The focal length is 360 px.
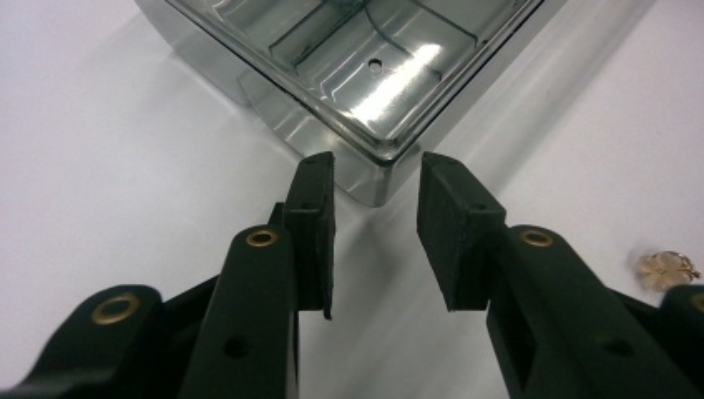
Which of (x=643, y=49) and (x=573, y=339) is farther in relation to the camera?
(x=643, y=49)

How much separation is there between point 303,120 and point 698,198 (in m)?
0.14

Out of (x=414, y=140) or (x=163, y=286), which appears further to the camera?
(x=163, y=286)

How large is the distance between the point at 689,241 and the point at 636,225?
0.055ft

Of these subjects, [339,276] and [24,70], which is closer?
[339,276]

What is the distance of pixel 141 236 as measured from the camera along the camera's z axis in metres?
0.13

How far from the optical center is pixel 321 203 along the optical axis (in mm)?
77

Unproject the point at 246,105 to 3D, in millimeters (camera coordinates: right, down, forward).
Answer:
(-41, -37, 142)

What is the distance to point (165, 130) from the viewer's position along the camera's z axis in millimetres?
143

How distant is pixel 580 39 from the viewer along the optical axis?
15.0 centimetres

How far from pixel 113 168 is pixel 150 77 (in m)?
0.04

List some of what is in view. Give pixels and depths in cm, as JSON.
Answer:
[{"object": "box", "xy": [366, 75], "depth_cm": 14.6}]

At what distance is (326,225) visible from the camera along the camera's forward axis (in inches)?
3.02

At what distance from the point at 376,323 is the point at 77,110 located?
0.15 metres

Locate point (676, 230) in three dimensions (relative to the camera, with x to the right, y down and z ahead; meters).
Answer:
(0.110, 0.010, 0.121)

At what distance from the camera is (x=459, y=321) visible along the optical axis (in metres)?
0.11

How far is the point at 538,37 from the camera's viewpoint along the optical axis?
0.15m

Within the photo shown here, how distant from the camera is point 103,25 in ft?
0.54
